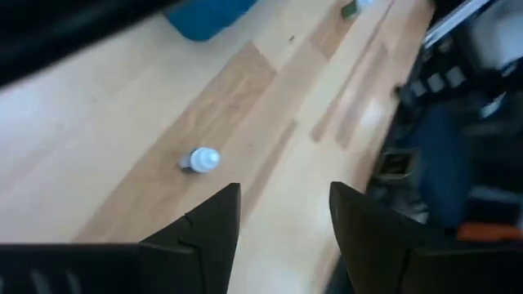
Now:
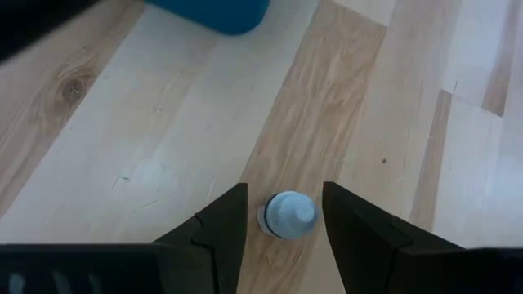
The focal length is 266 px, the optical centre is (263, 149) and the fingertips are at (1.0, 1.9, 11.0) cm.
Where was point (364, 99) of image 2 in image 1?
[251, 109]
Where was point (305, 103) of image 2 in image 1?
[218, 99]
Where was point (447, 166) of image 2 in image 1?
[281, 159]
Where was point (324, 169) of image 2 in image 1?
[218, 138]
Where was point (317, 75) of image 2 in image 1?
[231, 85]
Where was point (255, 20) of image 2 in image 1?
[207, 36]
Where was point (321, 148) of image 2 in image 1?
[220, 126]
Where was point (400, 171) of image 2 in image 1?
[257, 154]
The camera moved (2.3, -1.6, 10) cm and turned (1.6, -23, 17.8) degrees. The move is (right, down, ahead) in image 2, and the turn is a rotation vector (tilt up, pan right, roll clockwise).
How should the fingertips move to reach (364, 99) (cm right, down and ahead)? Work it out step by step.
In image 1: (251, 109)
Lens distortion: small
With the camera's turn undone = (251, 109) rotated by (-1.6, 23, -17.8) degrees = (348, 103)
Shift in x = 348 − 364 = -16 px
Pixels from centre = 348 − 263 = 85 px
Depth = (focal length × move right − pixels from centre × move ahead) / shift = (266 × 2.3 − 85 × 10) / (-16) = (611.8 − 850) / (-16) = -238.2 / (-16) = 14.9 cm
Right of the camera = (x − centre x) × depth / focal length = (364 − 263) × 14.9 / 266 = 5.7 cm
Down from the camera = (y − centre y) × depth / focal length = (99 − 149) × 14.9 / 266 = -2.8 cm
From the fingertips = (right, down, depth) − fingertips = (5.7, -2.8, 14.9) − (1.0, 1.9, 11.0) = (4.7, -4.7, 3.9) cm
Between the fingers? no
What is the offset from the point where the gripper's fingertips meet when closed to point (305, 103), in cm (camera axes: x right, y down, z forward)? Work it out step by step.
In image 1: (218, 99)
Lens distortion: small
With the camera's turn undone = (218, 99) rotated by (-1.6, 23, -17.8) degrees = (312, 106)
Shift in x = 312 − 305 = 7 px, too small to triangulate
Depth ≈ 14.9 cm
Right of the camera = (x − centre x) × depth / focal length = (305 − 263) × 14.9 / 266 = 2.4 cm
Down from the camera = (y − centre y) × depth / focal length = (103 − 149) × 14.9 / 266 = -2.6 cm
From the fingertips = (right, down, depth) − fingertips = (2.4, -2.6, 14.9) − (1.0, 1.9, 11.0) = (1.4, -4.5, 3.9) cm
Between the fingers? no
